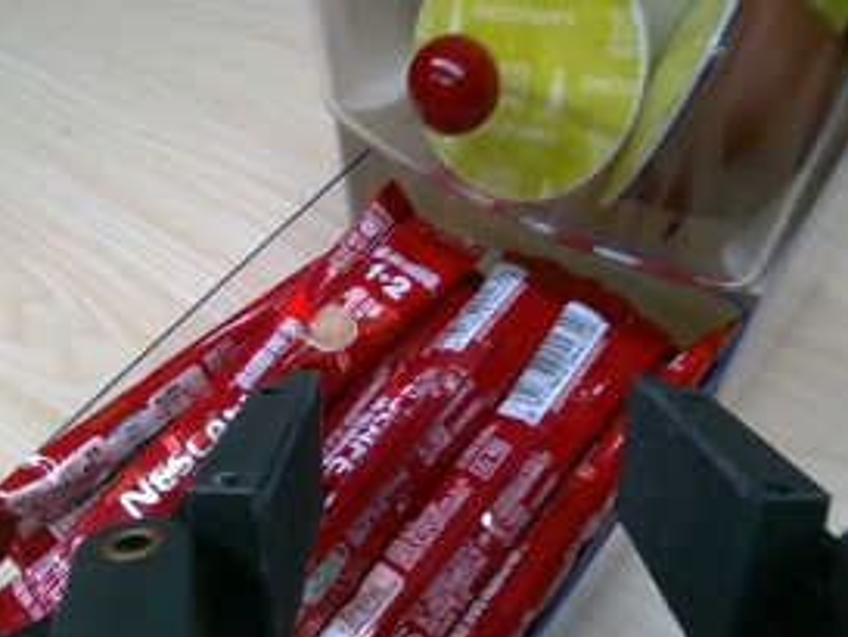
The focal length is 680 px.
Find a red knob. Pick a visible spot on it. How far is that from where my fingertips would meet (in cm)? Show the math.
Where the fingertips would meet: pixel (459, 411), depth ≈ 11.2 cm
Red knob: pixel (455, 82), depth ≈ 12.1 cm
Ahead = object depth − fingertip depth = 12.1 − 11.2 = 0.9 cm
Right of the fingertips ≈ 0.0 cm
Down from the fingertips ≈ -5.9 cm
Straight-line distance = √(ahead² + right² + down²) = √(0.9² + 0.0² + (-5.9)²) = 6.0 cm
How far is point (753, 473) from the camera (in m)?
0.071
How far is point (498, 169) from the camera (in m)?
0.151
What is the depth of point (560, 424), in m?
0.152
